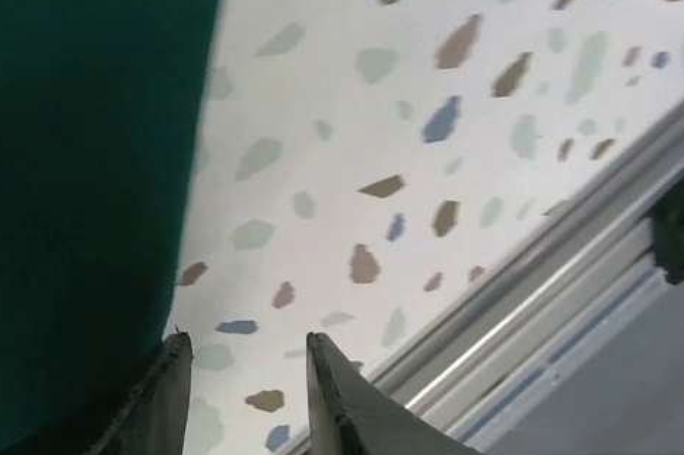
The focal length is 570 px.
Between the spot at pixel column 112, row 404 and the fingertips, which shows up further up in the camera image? The fingertips are further up in the camera image.
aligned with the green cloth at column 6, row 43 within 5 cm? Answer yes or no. No
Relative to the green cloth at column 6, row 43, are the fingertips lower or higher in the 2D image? The fingertips are lower in the 2D image.
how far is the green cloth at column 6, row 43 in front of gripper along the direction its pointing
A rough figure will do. I'd say 4 cm.
